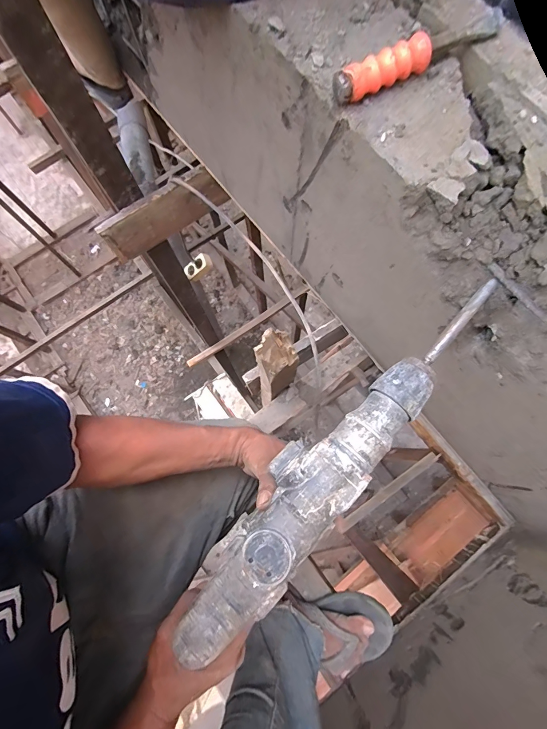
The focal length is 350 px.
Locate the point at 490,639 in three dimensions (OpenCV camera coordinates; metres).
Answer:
(0.296, 0.374, 0.484)

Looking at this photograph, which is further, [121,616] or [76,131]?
[76,131]

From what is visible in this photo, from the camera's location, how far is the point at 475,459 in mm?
637

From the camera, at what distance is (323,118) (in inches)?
15.97

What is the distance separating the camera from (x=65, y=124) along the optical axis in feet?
1.975

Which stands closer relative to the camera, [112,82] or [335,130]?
[335,130]

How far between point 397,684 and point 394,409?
459 millimetres

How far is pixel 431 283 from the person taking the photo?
429mm

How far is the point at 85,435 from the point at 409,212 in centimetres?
43.1

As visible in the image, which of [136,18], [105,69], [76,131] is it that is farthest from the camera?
[105,69]

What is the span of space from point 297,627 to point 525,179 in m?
0.688

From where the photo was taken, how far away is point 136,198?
82.5 cm

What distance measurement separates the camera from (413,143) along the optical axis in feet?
1.235

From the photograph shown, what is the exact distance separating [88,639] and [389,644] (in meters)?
0.479

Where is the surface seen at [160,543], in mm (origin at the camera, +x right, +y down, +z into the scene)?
(-143, 226, 448)

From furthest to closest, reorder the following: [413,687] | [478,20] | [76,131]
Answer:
[76,131]
[413,687]
[478,20]

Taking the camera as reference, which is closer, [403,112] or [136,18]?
[403,112]

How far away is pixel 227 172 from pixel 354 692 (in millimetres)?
979

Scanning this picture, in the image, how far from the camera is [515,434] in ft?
1.547

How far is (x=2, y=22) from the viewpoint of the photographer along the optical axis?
45.6cm

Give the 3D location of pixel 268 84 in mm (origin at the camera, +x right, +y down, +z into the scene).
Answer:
(-7, -364, 452)

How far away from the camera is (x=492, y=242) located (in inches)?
15.02

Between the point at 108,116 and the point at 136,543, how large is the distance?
8.123ft
